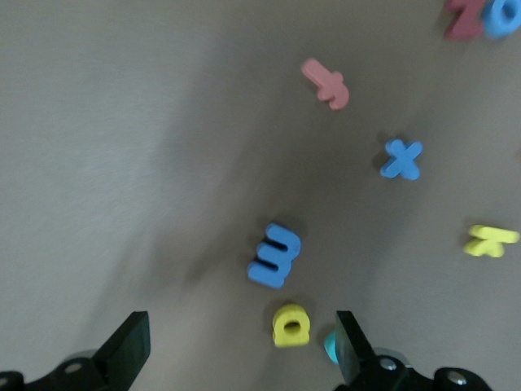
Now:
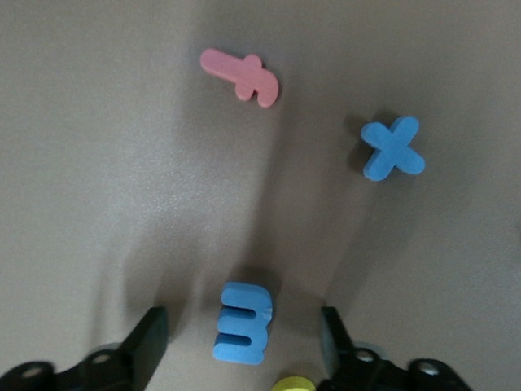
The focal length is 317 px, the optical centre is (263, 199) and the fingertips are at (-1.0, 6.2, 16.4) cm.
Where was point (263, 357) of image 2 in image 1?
[283, 282]
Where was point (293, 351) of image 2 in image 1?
[301, 285]
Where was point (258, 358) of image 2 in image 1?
[279, 283]
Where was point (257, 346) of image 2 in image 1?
[281, 274]
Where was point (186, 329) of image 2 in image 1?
[229, 254]
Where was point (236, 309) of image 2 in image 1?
[273, 244]
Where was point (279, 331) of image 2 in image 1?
[297, 267]
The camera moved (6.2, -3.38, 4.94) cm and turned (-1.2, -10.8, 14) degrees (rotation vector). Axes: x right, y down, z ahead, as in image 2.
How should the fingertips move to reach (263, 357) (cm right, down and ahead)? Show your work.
Same point in image 1: (283, 282)
Lens distortion: small
With the camera's turn undone = (283, 282) rotated by (1.2, 10.8, -14) degrees = (363, 263)
Parallax in x = 363 - 263 = 100 px
Pixels from centre = 363 - 263 = 100 px
Depth = (focal length * move right - pixels from centre * move ahead) / parallax = (317 * 6.2 - 100 * 4.94) / 100 = (1965.4 - 494) / 100 = 1471.4 / 100 = 14.7 cm
Right of the camera = (x - centre x) * depth / focal length = (263 - 263) * 14.7 / 317 = 0.0 cm
Down from the camera = (y - centre y) * depth / focal length = (357 - 199) * 14.7 / 317 = 7.3 cm
From the fingertips = (right, down, depth) - fingertips = (0.0, 7.3, 14.7) - (-1.0, 6.2, 16.4) = (1.0, 1.1, -1.7) cm
Between the fingers? maybe
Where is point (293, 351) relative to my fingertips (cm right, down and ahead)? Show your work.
Same point in image 1: (301, 285)
Lens distortion: small
With the camera's turn undone = (301, 285) rotated by (1.2, 10.8, -14) degrees = (383, 262)
Parallax in x = 383 - 293 = 90 px
Pixels from centre = 383 - 263 = 120 px
Depth = (focal length * move right - pixels from centre * move ahead) / parallax = (317 * 6.2 - 120 * 4.94) / 90 = (1965.4 - 592.8) / 90 = 1372.6 / 90 = 15.3 cm
Right of the camera = (x - centre x) * depth / focal length = (293 - 263) * 15.3 / 317 = 1.4 cm
Down from the camera = (y - centre y) * depth / focal length = (351 - 199) * 15.3 / 317 = 7.3 cm
From the fingertips = (right, down, depth) - fingertips = (1.4, 7.3, 15.3) - (-1.0, 6.2, 16.4) = (2.4, 1.1, -1.1) cm
Between the fingers? maybe
